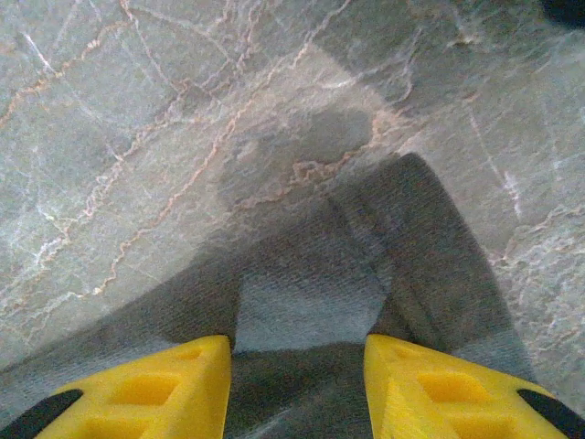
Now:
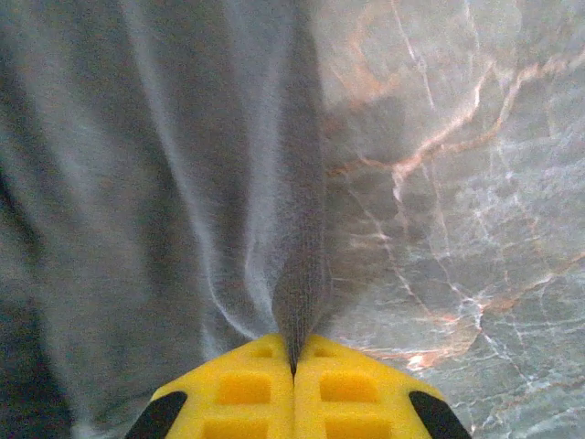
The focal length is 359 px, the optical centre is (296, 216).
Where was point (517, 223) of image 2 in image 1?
out of view
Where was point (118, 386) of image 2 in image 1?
out of view
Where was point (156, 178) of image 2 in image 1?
out of view
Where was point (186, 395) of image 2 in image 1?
on the gripper
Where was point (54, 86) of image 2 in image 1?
out of view
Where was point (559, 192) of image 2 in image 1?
out of view
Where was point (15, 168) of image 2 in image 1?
out of view
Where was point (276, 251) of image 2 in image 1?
out of view
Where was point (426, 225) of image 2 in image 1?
out of view
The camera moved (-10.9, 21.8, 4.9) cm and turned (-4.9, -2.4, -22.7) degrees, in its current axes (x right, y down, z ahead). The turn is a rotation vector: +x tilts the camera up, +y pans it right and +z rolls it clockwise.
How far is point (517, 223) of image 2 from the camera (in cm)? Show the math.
Same point in image 1: out of view, so can't triangulate
Estimated depth: about 10.5 cm
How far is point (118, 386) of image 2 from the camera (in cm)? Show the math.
Same point in image 1: out of view, so can't triangulate
Estimated depth: about 14.2 cm
